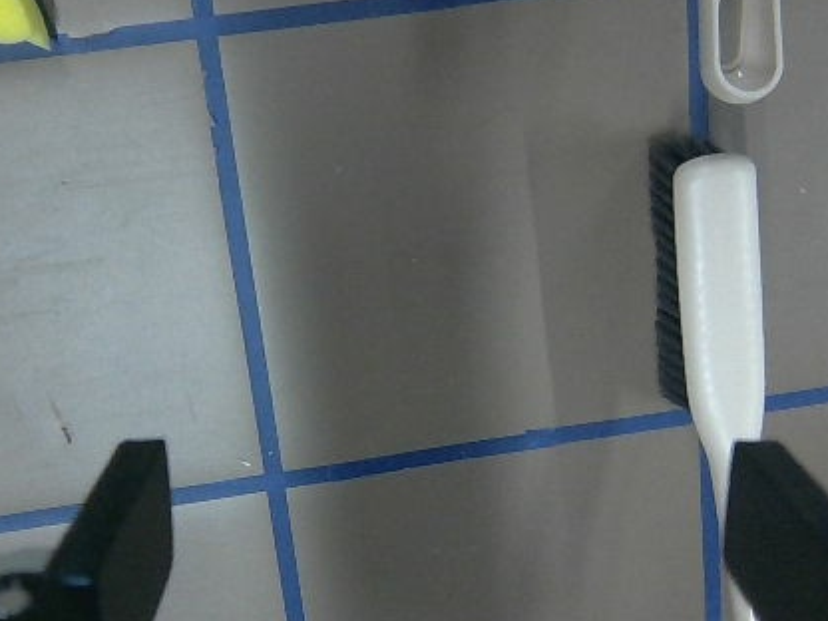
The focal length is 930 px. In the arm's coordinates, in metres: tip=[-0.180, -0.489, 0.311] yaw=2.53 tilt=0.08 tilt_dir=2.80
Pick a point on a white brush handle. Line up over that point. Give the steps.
White brush handle: pixel (715, 188)
Going straight down, the gripper lands at: (372, 200)
Gap right in the image ≈ 0.156 m
Gap up in the image ≈ 0.009 m
Image right, in the arm's axes = (cos(yaw), sin(yaw)) = (cos(2.53), sin(2.53)) = (-0.819, 0.574)
Image up, in the arm's axes = (-sin(yaw), cos(yaw)) = (-0.574, -0.819)
Move = gap right × image right + gap up × image up = 0.156 × (-0.819, 0.574) + 0.009 × (-0.574, -0.819) = (-0.133, 0.082) m
Goal = tip + move = (-0.180, -0.489) + (-0.133, 0.082) = (-0.313, -0.407) m
Distance to move = √((-0.133)² + 0.082²) = 0.156 m
Lined up to begin with (within 0.02 m)? 0.156 ≥ 0.02, so no
